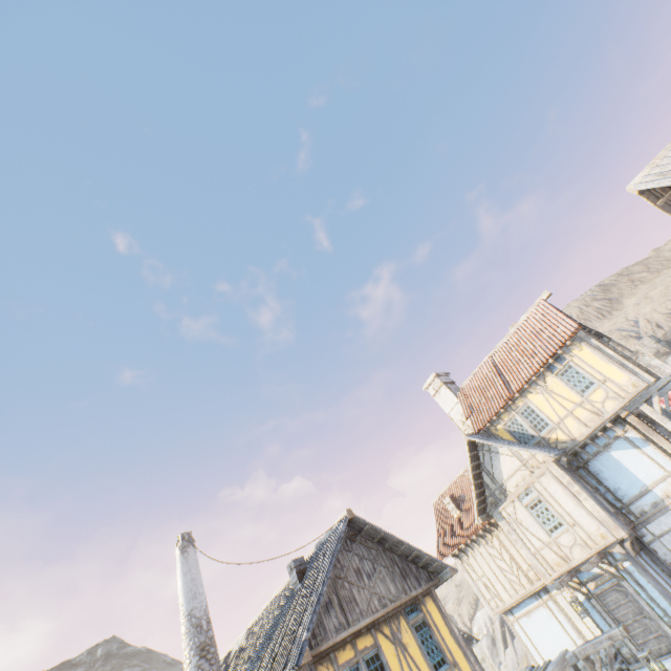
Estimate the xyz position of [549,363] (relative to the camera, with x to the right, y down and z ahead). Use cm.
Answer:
(947, 123, 1482)

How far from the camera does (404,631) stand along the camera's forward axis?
34.7 feet

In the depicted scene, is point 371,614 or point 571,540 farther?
point 571,540

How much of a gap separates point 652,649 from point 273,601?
13701 millimetres

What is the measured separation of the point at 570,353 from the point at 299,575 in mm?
13930

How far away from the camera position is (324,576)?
9.89 m

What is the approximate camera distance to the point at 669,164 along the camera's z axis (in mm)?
8359

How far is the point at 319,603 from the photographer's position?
918cm

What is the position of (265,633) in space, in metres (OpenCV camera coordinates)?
(-2.54, 10.85, 12.20)

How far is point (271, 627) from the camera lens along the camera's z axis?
11945 millimetres

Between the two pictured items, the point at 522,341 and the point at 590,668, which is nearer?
the point at 590,668

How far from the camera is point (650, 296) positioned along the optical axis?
257 feet

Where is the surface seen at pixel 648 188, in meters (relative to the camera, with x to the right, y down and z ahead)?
(8.06, -3.79, 8.64)

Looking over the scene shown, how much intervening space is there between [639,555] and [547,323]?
9379 mm

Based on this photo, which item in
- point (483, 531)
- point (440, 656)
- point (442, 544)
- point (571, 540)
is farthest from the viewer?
point (442, 544)

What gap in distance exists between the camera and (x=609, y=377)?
43.3ft

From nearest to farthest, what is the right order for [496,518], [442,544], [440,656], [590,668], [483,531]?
[590,668]
[440,656]
[496,518]
[483,531]
[442,544]

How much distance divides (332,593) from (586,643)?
673cm

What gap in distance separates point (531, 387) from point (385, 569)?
9.83 m

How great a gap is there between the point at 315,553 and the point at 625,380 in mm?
13540

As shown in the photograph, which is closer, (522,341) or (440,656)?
(440,656)

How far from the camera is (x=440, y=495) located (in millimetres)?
21484

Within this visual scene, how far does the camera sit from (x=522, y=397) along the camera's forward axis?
15.4 m
